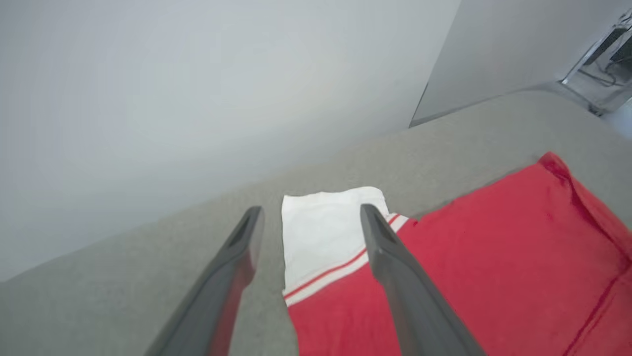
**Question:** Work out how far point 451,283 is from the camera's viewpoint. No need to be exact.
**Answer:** About 25 centimetres from the camera.

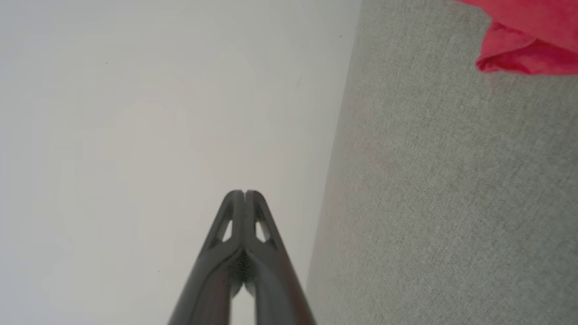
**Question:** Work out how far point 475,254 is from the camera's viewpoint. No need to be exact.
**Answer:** About 17 centimetres from the camera.

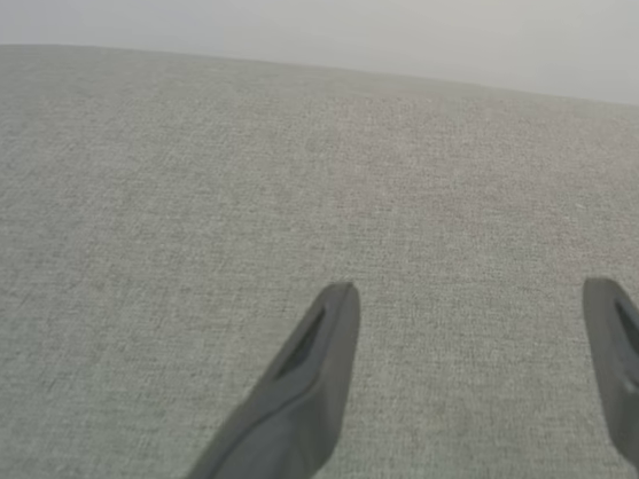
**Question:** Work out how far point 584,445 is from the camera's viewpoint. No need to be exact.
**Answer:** About 17 centimetres from the camera.

